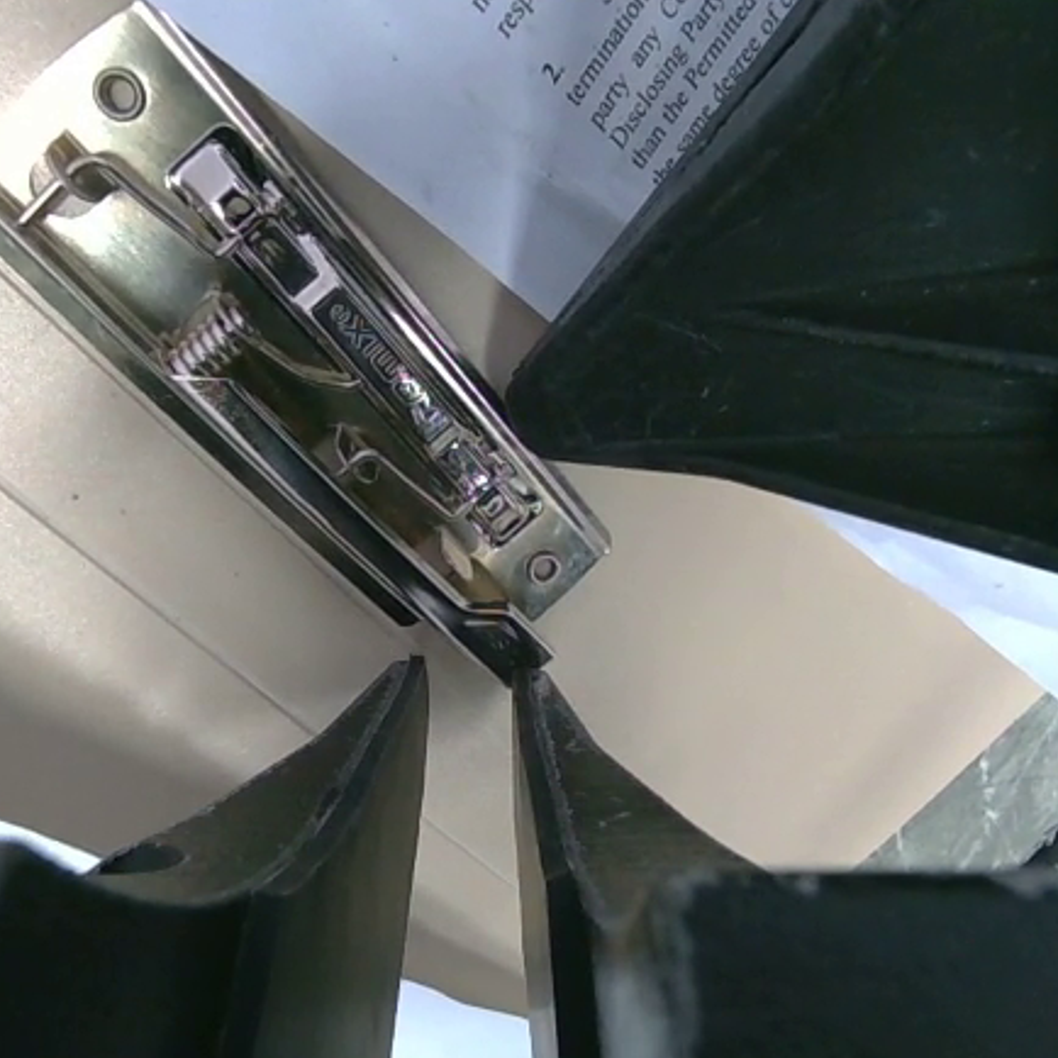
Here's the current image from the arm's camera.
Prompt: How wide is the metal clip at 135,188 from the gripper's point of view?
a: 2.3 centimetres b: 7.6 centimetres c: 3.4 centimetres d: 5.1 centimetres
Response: c

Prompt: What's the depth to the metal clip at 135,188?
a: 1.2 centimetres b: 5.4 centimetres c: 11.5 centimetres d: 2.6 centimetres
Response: c

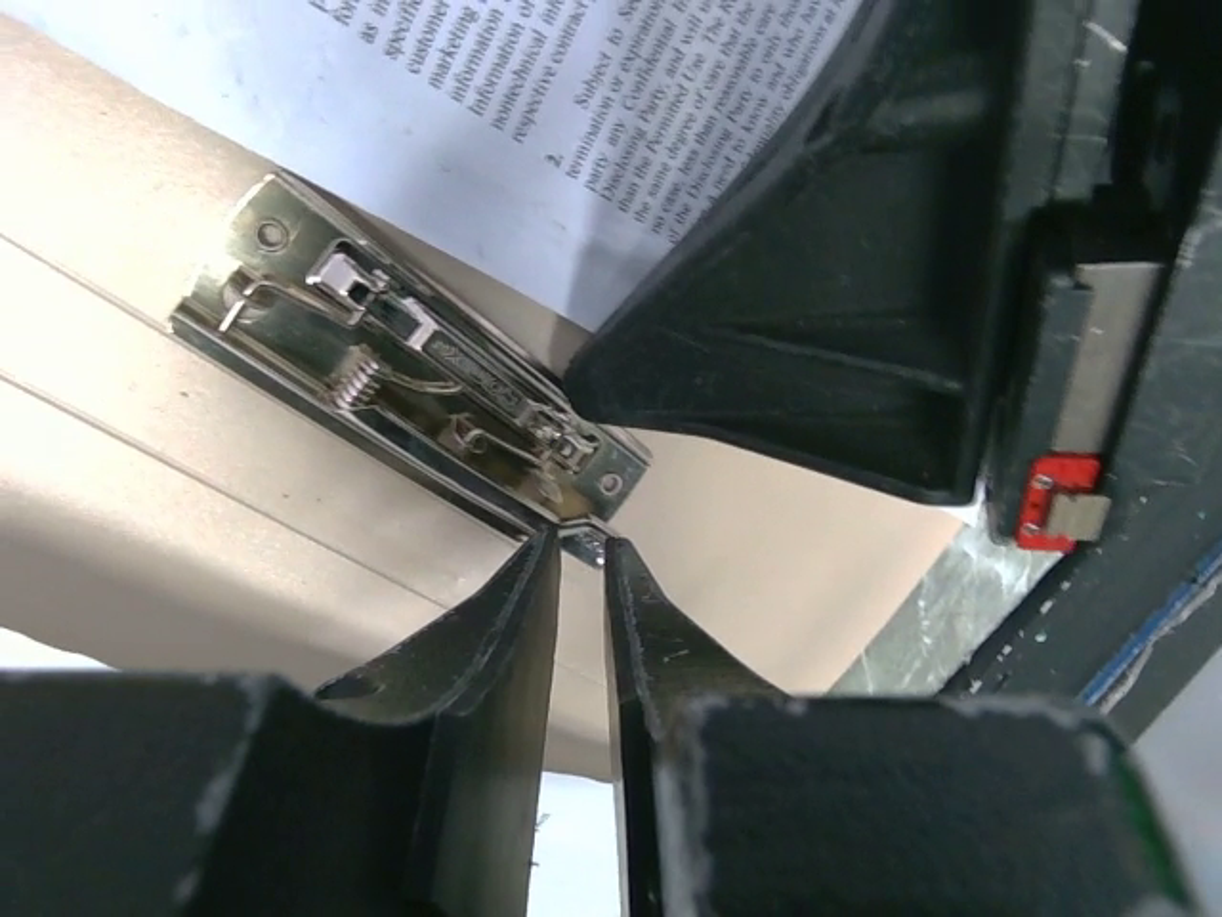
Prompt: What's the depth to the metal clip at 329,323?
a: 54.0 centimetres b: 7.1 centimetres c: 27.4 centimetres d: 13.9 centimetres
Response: d

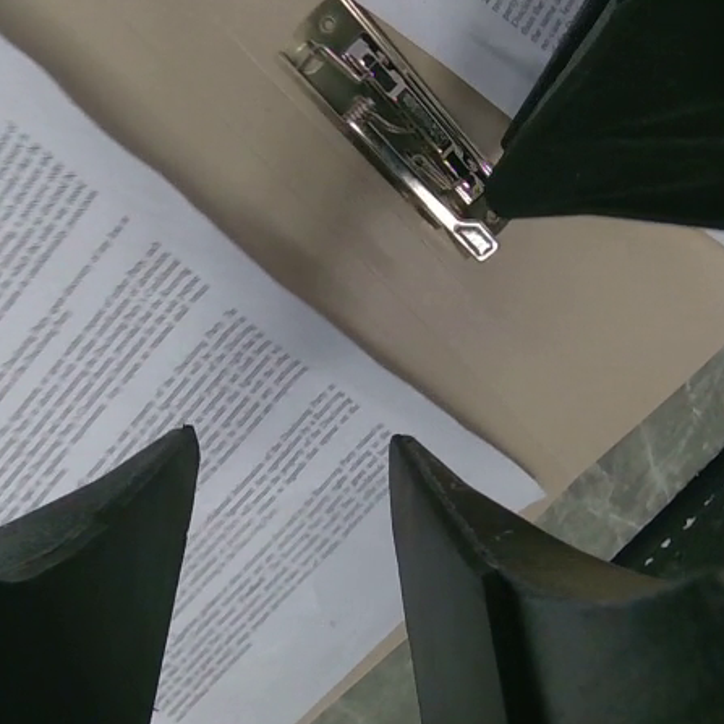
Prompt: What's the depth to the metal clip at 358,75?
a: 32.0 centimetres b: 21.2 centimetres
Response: b

